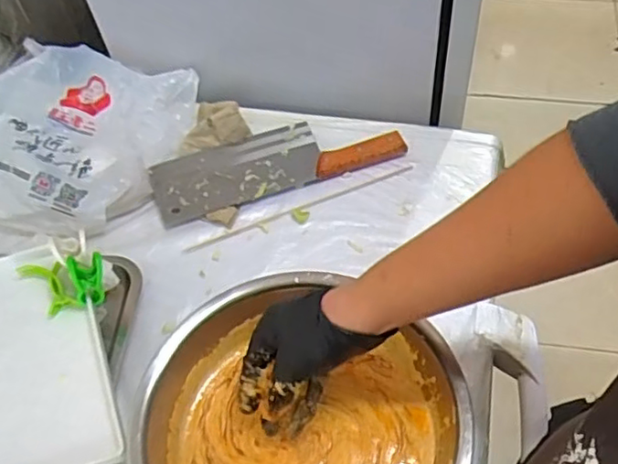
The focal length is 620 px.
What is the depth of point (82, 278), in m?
0.602
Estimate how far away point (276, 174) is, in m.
0.782
